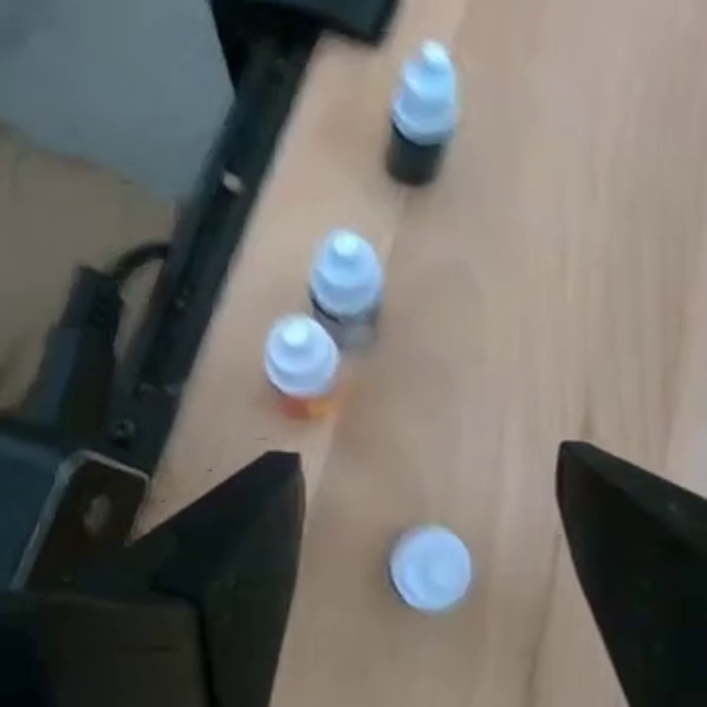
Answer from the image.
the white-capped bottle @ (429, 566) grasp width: 19 mm
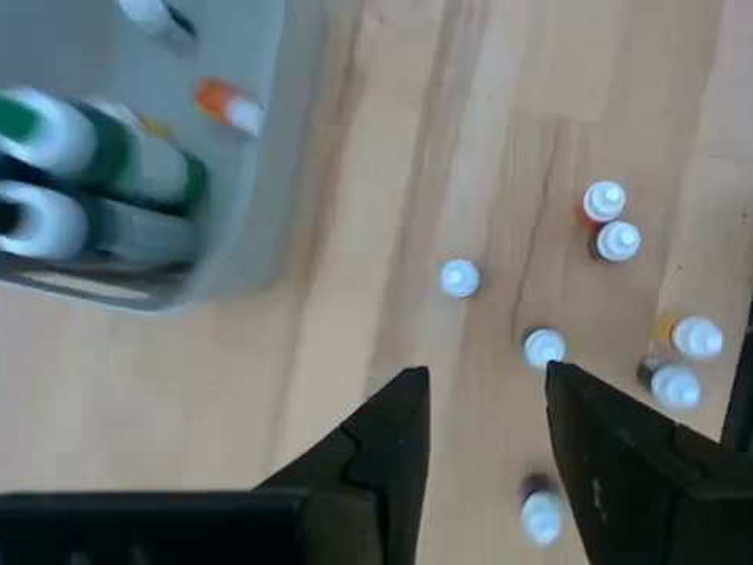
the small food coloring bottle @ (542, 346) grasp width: 19 mm
